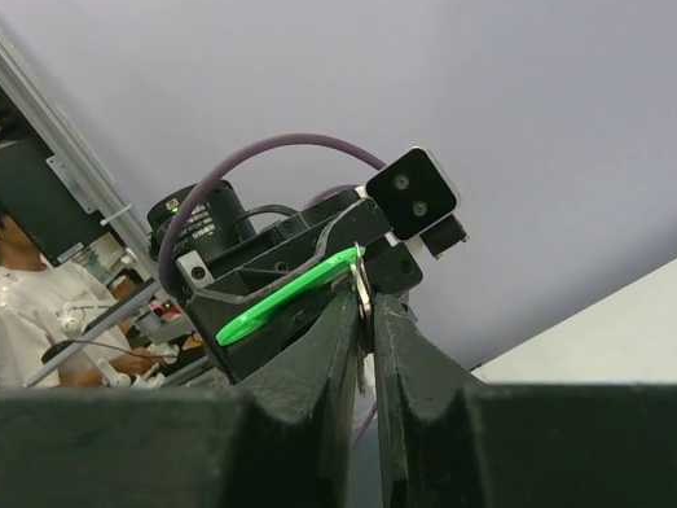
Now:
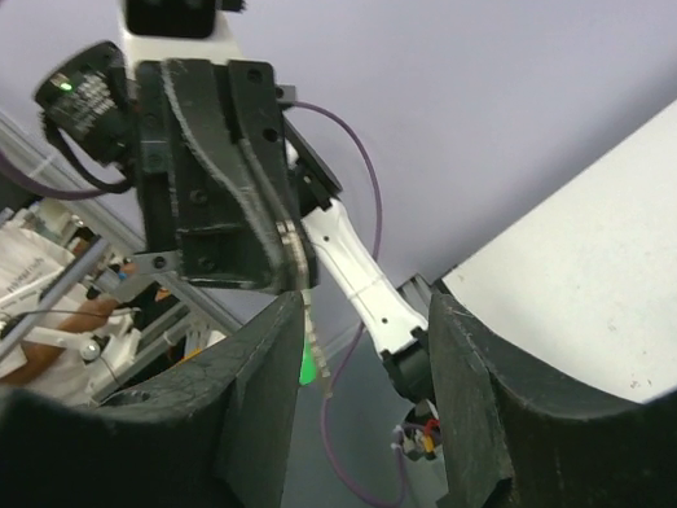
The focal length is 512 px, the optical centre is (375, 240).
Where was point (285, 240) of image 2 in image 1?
moved
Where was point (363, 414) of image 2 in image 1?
[366, 498]
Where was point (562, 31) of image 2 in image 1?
[607, 159]
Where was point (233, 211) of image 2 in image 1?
moved
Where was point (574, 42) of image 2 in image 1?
[617, 169]
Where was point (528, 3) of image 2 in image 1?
[577, 130]
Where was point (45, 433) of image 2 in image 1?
on the gripper
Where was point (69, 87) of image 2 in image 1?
moved
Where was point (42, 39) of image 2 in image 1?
[146, 107]
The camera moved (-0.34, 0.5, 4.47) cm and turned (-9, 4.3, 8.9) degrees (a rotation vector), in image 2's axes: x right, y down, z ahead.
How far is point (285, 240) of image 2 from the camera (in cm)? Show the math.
Match in image 1: it moved, so can't triangulate
Estimated depth ≈ 18.2 cm
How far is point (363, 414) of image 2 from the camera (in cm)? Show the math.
Match in image 1: (366, 498)
Lens distortion: small
Corrected for the turn = (366, 498) rotated by (9, -4.3, -8.9) degrees = (361, 406)
Disparity in y = 406 - 414 = -8 px, too small to triangulate
Estimated depth ≈ 77.4 cm
